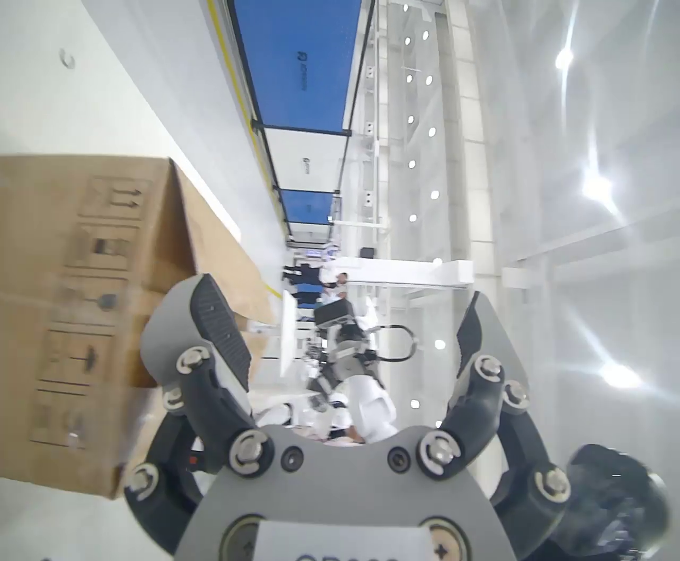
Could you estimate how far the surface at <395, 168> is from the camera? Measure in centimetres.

Somewhere near 672.5 cm.

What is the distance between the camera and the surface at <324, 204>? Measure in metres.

It's roughly 4.479 m from the lens.

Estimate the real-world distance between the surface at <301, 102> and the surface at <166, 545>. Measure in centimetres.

About 312.3 cm apart.

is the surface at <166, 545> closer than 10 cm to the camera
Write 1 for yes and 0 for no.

1

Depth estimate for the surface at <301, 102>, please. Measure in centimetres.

Estimated at 252.0 cm.

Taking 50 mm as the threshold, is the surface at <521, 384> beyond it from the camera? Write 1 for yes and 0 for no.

1

